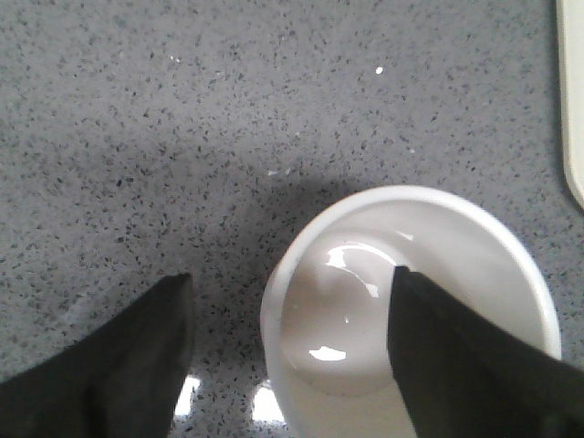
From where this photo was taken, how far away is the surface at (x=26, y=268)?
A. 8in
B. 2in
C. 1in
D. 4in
A. 8in
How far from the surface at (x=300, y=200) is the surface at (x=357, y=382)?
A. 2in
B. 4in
B. 4in
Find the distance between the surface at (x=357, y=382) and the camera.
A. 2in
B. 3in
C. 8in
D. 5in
C. 8in
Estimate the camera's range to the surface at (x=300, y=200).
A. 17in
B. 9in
B. 9in
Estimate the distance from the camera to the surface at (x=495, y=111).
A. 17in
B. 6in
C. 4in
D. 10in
D. 10in
